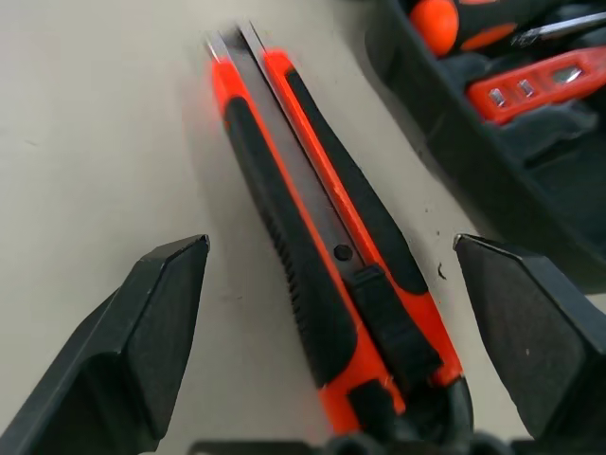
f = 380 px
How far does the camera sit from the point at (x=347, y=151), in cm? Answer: approx. 13.3 cm
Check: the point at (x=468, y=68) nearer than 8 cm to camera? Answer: nope
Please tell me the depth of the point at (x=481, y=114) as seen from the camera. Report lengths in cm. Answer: approx. 12.8 cm
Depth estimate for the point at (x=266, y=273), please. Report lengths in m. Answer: approx. 0.110 m
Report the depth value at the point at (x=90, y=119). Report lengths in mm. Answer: approx. 119 mm
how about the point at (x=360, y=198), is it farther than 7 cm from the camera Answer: yep
